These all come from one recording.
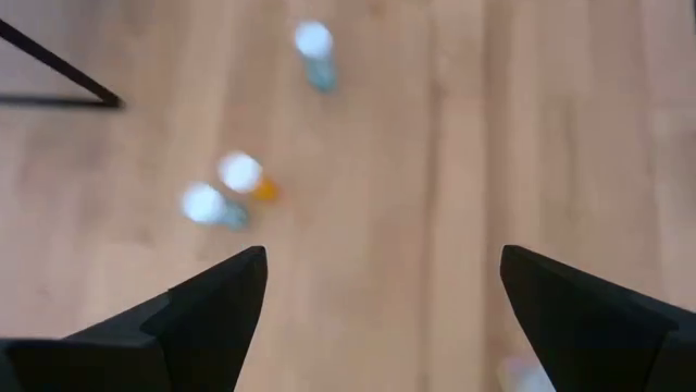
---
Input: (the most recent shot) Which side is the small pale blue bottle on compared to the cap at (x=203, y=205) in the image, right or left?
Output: right
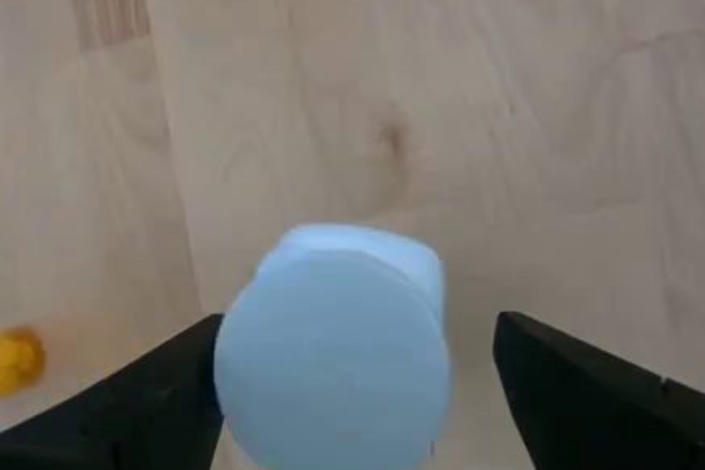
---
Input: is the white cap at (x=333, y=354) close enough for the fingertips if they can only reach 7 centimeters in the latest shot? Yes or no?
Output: yes
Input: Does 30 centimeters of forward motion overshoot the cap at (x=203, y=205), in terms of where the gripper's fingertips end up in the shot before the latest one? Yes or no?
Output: yes
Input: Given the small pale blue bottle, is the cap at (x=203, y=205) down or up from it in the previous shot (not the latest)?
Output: down
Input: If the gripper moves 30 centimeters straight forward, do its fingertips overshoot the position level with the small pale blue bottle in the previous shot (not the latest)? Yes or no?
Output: yes
